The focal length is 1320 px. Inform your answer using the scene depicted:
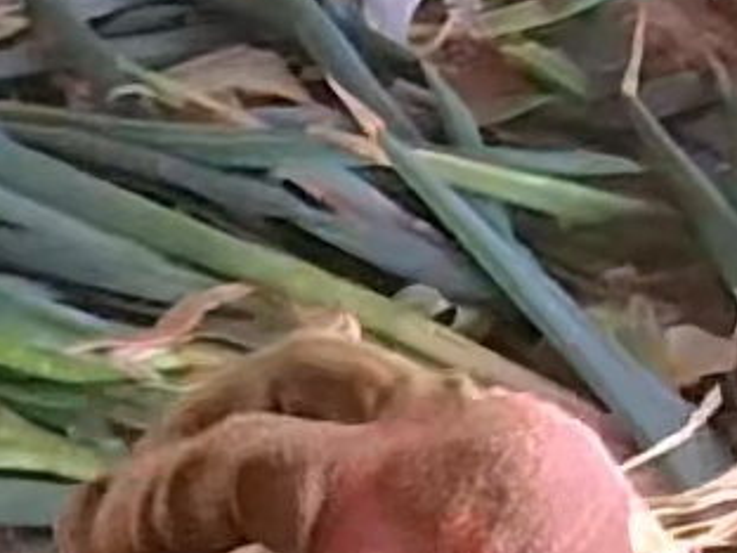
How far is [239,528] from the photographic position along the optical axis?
0.713ft

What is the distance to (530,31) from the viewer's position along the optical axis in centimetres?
91.5

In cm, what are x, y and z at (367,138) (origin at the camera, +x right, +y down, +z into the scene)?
(-0.1, -7.8, 73.9)

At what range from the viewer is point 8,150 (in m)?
0.802

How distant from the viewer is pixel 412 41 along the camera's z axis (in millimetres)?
906

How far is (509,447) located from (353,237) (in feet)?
2.003

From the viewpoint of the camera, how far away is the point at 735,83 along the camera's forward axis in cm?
86.0

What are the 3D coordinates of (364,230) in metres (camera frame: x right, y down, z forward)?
(-0.002, -0.029, 0.812)

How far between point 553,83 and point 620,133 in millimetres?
54

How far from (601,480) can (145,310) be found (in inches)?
21.54

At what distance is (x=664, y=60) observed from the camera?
87.9 cm

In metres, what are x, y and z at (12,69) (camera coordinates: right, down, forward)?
(-0.246, -0.143, 0.913)

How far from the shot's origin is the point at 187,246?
2.482ft

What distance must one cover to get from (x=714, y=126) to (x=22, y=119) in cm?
45.0

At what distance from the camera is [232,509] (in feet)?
0.712

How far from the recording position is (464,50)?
2.963ft
